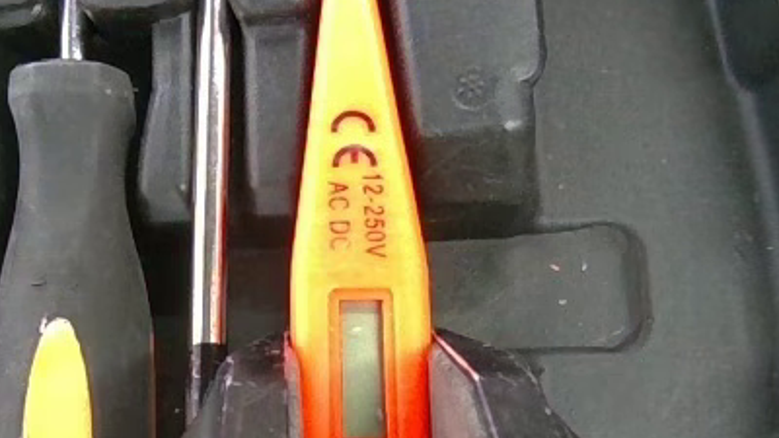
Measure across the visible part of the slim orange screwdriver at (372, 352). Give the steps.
True size ≈ 1.6 cm
Edge pixels: (293, 356), (429, 350)
Size in pixels = √((429 - 293)² + (356 - 350)²) = 136 px
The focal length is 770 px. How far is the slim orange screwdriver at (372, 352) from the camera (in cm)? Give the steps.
Distance = focal length × true size / size in pixels = 770 × 1.6 / 136 = 9.1 cm
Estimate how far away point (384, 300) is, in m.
0.09
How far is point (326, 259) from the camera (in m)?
0.09
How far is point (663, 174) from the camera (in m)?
0.11
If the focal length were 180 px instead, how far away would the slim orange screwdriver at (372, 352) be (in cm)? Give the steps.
Distance = focal length × true size / size in pixels = 180 × 1.6 / 136 = 2.1 cm
